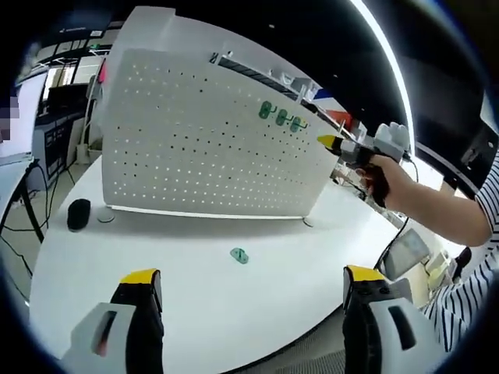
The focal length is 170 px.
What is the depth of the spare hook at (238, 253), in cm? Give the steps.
Actual size ≈ 4.5 cm
Edges: (232, 249), (248, 261)
Apparent size = √((248 - 232)² + (261 - 249)²) = 20 px
Depth = focal length · actual size / apparent size = 170 · 4.5 / 20 = 38.2 cm
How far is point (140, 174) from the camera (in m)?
0.309
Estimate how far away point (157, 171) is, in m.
0.325
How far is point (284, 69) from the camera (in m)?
2.515
